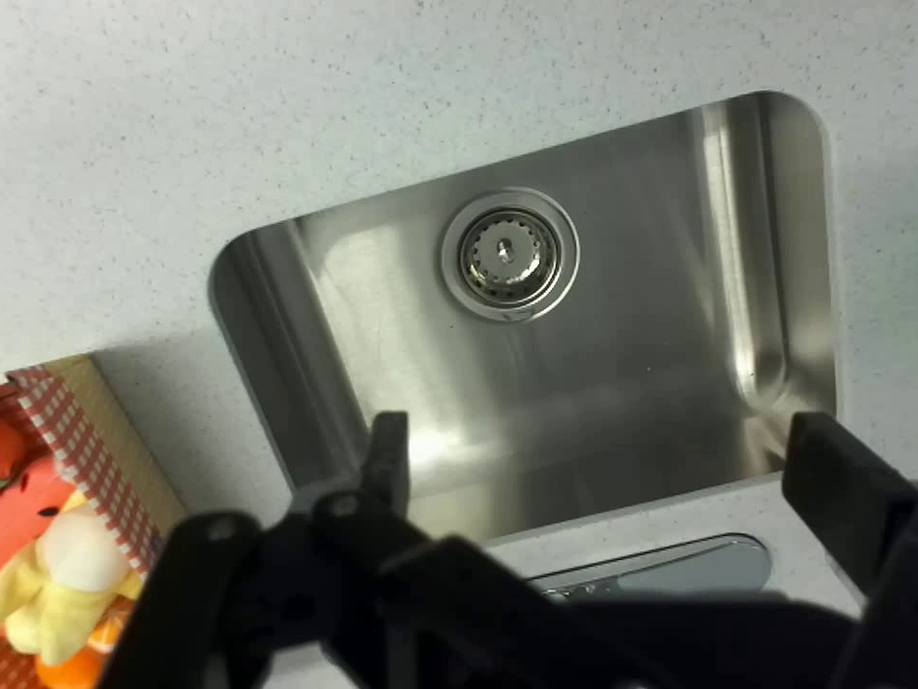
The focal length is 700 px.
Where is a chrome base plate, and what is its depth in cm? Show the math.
Location: (700, 566)
Edge pixels: (555, 571), (772, 560)
Apparent span = sqrt((772 - 555)**2 + (571 - 560)**2) = 217 px
Physical span ~ 15.9 cm
Depth = focal length * physical span / apparent span = 700 * 15.9 / 217 = 51.3 cm
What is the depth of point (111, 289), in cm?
43.0
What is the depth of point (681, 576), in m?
0.514
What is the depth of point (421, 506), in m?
0.627
